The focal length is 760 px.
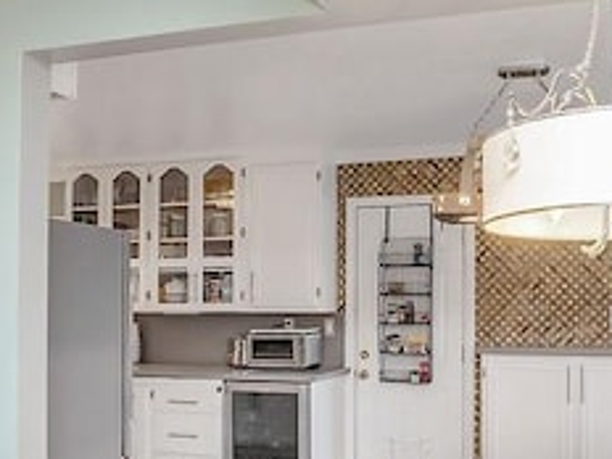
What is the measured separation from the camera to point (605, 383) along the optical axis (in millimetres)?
3922

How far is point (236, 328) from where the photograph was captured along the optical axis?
5.46 metres

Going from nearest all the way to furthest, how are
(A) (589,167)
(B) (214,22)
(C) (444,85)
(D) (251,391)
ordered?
1. (A) (589,167)
2. (B) (214,22)
3. (C) (444,85)
4. (D) (251,391)

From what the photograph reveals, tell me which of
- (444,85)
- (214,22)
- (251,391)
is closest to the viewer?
(214,22)

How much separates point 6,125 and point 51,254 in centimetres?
49

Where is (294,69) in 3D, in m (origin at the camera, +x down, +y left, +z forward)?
(-0.68, 0.03, 3.53)

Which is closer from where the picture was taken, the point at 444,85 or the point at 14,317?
the point at 14,317

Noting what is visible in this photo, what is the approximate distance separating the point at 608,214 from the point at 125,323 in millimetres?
1993

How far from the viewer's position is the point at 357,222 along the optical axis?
519 centimetres

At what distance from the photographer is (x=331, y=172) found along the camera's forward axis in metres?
5.22

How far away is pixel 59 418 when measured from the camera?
268cm

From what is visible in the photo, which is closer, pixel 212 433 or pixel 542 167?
pixel 542 167

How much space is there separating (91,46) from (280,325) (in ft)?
10.6

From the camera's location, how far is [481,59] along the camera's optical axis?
10.6 feet

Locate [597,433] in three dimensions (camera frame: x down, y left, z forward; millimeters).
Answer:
(1113, -1593, 3889)

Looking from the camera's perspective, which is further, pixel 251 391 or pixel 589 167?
pixel 251 391

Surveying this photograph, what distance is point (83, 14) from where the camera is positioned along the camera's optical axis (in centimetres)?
232

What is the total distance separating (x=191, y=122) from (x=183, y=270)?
1245 mm

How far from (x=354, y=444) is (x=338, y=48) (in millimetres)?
2820

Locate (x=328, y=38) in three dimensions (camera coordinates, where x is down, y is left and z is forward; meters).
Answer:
(-0.72, -0.11, 3.12)

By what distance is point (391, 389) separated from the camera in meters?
4.97

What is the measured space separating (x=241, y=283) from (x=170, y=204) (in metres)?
0.78

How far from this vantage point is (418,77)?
11.6 ft
